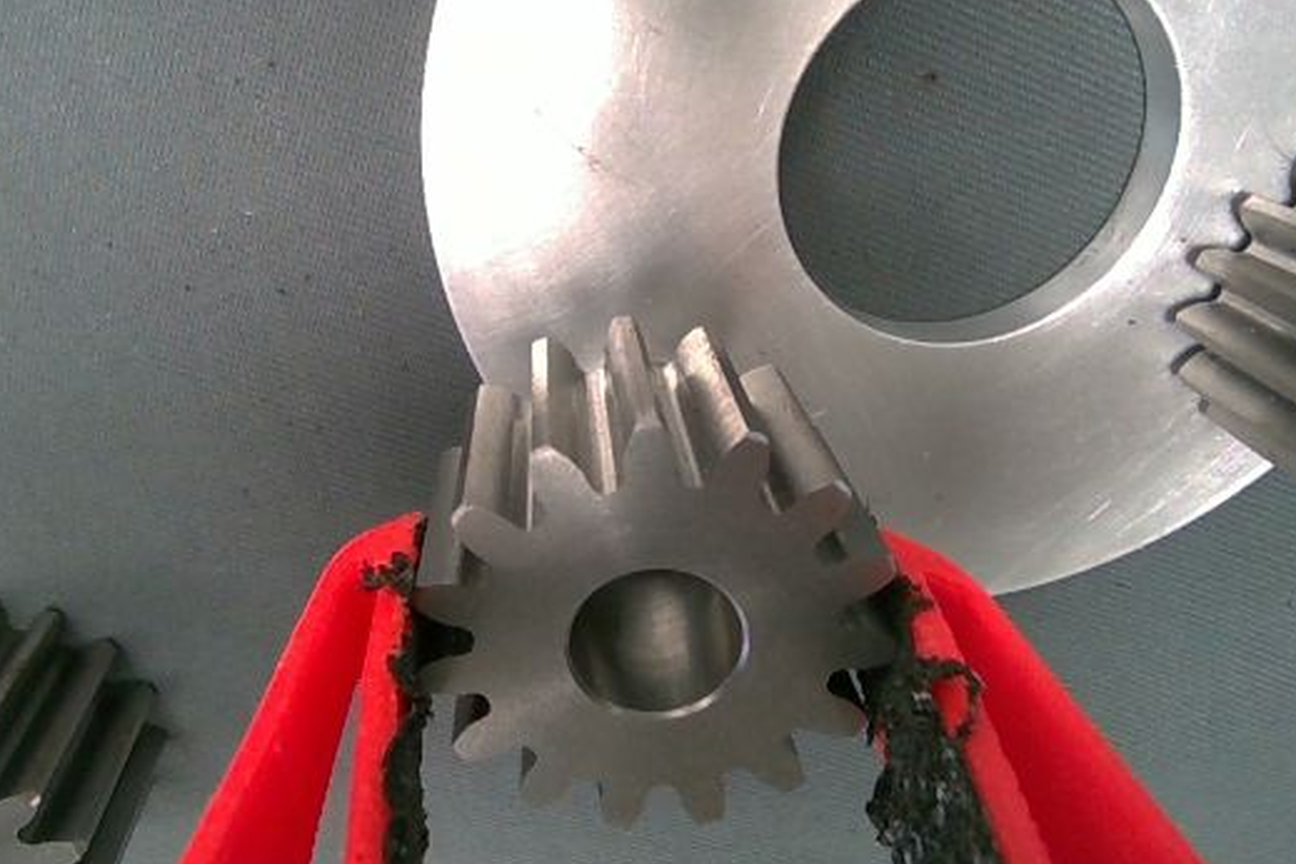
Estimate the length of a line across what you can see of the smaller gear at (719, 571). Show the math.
Actual size: about 3.9 cm
Endpoints: (420, 571), (890, 571)
Size in the image = 890 - 420 = 470 px
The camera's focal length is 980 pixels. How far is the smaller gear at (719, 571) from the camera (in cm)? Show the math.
Distance from the camera = focal length * actual size / size in the image = 980 * 3.9 / 470 = 8.1 cm
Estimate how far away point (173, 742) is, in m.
0.163
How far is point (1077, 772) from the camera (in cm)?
6.7
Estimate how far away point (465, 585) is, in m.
0.080
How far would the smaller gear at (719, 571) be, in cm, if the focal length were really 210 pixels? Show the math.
Distance from the camera = focal length * actual size / size in the image = 210 * 3.9 / 470 = 1.7 cm
